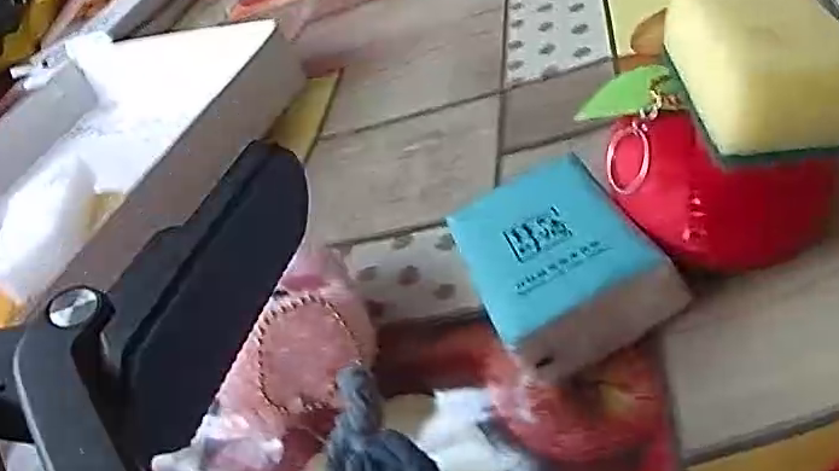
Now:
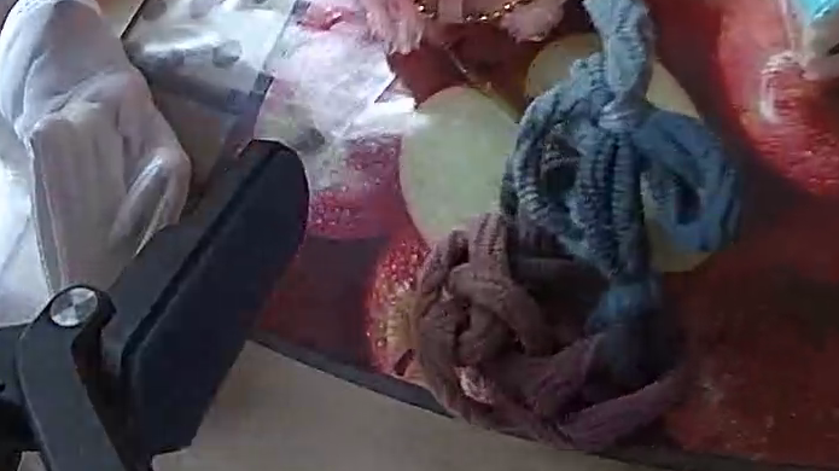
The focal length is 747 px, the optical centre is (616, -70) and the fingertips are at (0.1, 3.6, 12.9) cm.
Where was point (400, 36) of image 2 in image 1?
[272, 428]
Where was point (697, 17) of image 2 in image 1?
[467, 365]
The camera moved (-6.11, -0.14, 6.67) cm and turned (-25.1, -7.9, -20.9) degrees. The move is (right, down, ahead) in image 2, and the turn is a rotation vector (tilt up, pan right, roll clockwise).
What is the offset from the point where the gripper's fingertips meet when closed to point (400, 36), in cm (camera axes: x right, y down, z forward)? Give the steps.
Match in image 1: (272, 428)
Lens distortion: too large to triangulate
Estimated depth ≈ 15.5 cm
Right of the camera ≈ -4.7 cm
Down from the camera ≈ 2.3 cm
Offset = (right, down, depth) - fingertips = (-4.7, 2.3, 15.5) - (0.1, 3.6, 12.9) = (-4.8, -1.3, 2.6) cm
Between the fingers? no
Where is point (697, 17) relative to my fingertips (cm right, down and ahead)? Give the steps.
Match in image 1: (467, 365)
Lens distortion: too large to triangulate
Estimated depth ≈ 17.1 cm
Right of the camera = (x - centre x) · depth / focal length = (697 - 616) · 17.1 / 747 = 1.9 cm
Down from the camera = (y - centre y) · depth / focal length = (17 - (-70)) · 17.1 / 747 = 2.0 cm
Offset = (right, down, depth) - fingertips = (1.9, 2.0, 17.1) - (0.1, 3.6, 12.9) = (1.8, -1.6, 4.2) cm
Between the fingers? no
